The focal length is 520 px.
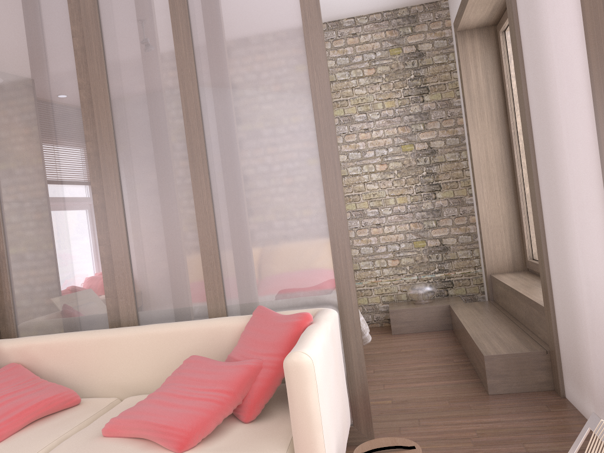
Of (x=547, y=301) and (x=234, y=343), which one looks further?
(x=547, y=301)

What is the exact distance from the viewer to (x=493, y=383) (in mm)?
3150

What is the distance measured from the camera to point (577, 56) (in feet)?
7.82

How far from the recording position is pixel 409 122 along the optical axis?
17.7ft

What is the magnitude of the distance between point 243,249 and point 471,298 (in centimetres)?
332

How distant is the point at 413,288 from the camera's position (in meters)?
5.15

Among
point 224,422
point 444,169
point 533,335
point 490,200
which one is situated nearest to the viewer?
point 224,422

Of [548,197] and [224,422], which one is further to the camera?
[548,197]

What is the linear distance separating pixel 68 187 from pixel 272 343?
65.9 inches

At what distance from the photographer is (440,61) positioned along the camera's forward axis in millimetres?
5314

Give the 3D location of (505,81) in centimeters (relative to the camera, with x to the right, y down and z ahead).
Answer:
(183, -130, 469)

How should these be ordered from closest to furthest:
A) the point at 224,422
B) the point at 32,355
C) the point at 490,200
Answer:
the point at 224,422, the point at 32,355, the point at 490,200

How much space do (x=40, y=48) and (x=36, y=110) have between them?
0.35 meters

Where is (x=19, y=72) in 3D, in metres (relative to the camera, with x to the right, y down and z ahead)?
(-1.66, -0.90, 3.07)

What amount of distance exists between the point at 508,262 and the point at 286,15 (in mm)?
3243

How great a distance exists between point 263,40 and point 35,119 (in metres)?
1.44

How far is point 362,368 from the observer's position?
2.67 metres

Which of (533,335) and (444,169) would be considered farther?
(444,169)

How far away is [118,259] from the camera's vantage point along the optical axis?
9.62 feet

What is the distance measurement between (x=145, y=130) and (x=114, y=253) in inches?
27.8

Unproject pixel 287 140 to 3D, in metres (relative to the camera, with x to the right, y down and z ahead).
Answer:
(-0.08, -0.45, 2.72)

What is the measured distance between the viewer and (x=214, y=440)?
1860mm

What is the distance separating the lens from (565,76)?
2442 mm
